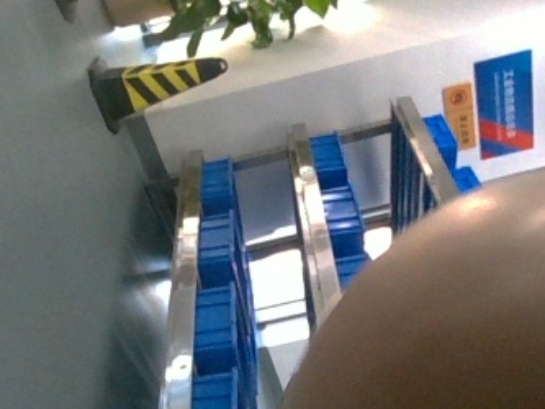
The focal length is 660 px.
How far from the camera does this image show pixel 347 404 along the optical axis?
0.276 feet

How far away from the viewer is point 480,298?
3.22 inches

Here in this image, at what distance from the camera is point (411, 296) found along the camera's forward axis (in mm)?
87

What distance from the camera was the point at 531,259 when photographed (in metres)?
0.084

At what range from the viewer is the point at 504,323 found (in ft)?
0.258

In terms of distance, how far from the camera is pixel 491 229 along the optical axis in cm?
9.0

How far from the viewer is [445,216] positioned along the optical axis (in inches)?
3.90

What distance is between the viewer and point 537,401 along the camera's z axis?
72 millimetres
